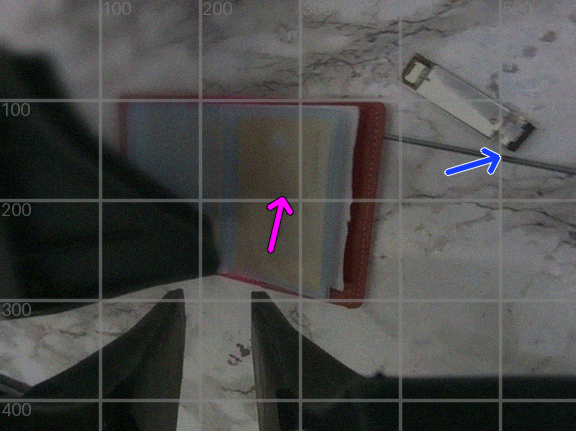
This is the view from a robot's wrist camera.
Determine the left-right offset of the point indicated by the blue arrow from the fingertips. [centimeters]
right: 12.0 cm
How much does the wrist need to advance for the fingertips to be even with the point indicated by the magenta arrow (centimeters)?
8.6 cm
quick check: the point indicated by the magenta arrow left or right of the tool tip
right
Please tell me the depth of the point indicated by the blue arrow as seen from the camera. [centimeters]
19.5 cm
